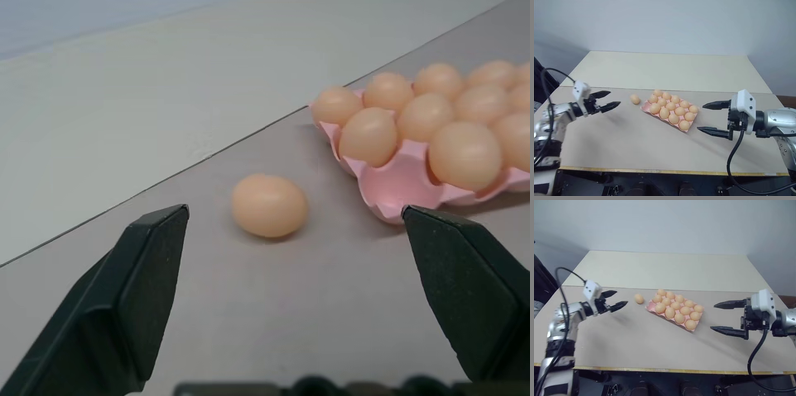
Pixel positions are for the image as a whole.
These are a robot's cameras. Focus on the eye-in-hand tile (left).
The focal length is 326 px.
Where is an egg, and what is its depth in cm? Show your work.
Location: (269, 206)
Endpoints: (231, 205), (308, 205)
Span in the image = 308 - 231 = 77 px
Actual span: about 4.7 cm
Depth = focal length * actual span / span in the image = 326 * 4.7 / 77 = 19.9 cm
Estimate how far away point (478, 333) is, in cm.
6.8
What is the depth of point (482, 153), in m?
0.190
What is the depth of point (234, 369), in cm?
14.3
